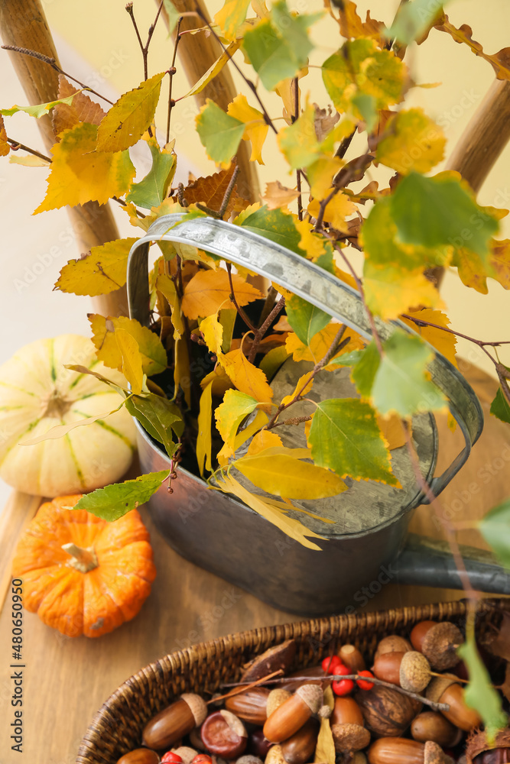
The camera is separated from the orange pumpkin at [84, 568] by 20.0 inches.
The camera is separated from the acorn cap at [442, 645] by 18.1 inches.
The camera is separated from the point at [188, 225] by 13.4 inches.
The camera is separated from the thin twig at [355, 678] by 18.1 inches.
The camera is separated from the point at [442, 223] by 10.4 inches.
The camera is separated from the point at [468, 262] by 13.1 inches.
